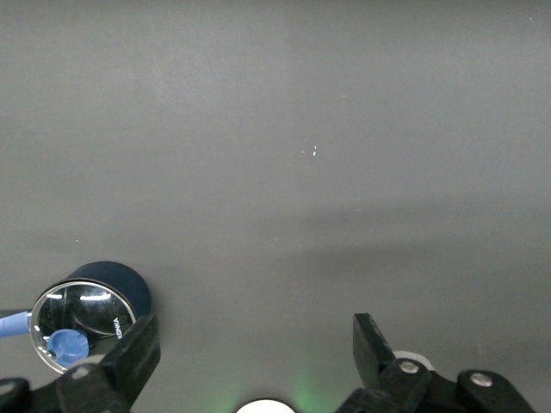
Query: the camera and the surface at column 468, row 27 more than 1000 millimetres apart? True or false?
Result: false
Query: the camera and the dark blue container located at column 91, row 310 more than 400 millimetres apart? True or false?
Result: true
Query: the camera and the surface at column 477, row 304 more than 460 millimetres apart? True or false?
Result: true
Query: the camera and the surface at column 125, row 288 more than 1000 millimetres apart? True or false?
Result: false
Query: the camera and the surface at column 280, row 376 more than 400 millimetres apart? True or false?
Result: true
